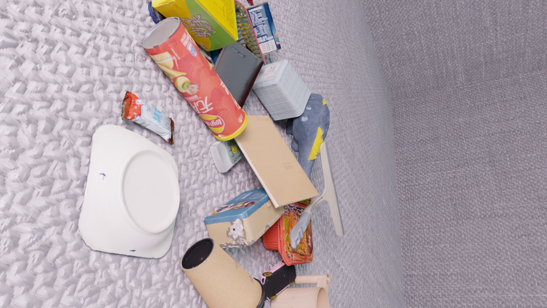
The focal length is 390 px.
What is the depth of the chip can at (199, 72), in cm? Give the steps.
Edges: (155, 25), (235, 137)
Real size parallel to the image plane ≈ 22.7 cm
Size in pixels = √((235 − 155)² + (137 − 25)²) = 138 px
Depth = focal length × real size / size in pixels = 390 × 22.7 / 138 = 64.2 cm
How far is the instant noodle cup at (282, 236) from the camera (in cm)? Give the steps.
Edges: (287, 204), (287, 265)
Real size parallel to the image plane ≈ 13.5 cm
Size in pixels = 265 − 204 = 61 px
Depth = focal length × real size / size in pixels = 390 × 13.5 / 61 = 86.3 cm
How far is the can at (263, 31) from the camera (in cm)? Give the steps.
Edges: (256, 4), (272, 51)
Real size parallel to the image plane ≈ 11.5 cm
Size in pixels = √((272 − 256)² + (51 − 4)²) = 50 px
Depth = focal length × real size / size in pixels = 390 × 11.5 / 50 = 89.7 cm
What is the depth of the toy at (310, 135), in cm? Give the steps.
Edges: (315, 93), (308, 177)
Real size parallel to the image plane ≈ 21.3 cm
Size in pixels = √((315 − 308)² + (177 − 93)²) = 84 px
Depth = focal length × real size / size in pixels = 390 × 21.3 / 84 = 98.9 cm
